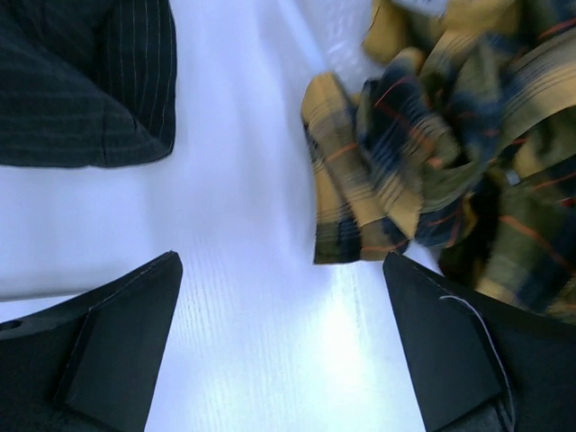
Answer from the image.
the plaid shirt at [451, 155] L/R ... Right
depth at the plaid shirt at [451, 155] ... 182 millimetres
